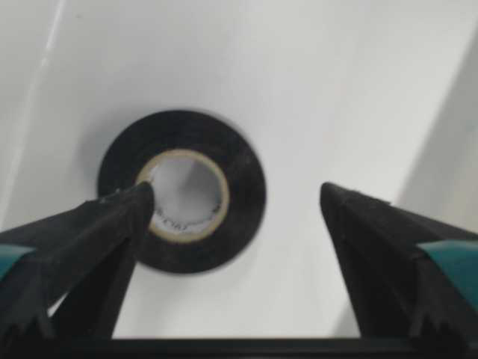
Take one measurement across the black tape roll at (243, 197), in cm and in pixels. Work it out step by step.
Actual span ≈ 6.7 cm
Opposite edges: (142, 118), (229, 260)
Span in pixels = √((229 - 142)² + (260 - 118)²) = 167 px
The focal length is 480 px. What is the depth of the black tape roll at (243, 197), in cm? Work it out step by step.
Depth = focal length · actual span / span in pixels = 480 · 6.7 / 167 = 19.3 cm
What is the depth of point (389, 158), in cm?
20.8
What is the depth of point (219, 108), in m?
0.20
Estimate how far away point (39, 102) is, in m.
0.20
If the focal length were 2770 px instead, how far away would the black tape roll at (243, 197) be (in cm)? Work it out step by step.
Depth = focal length · actual span / span in pixels = 2770 · 6.7 / 167 = 111.1 cm
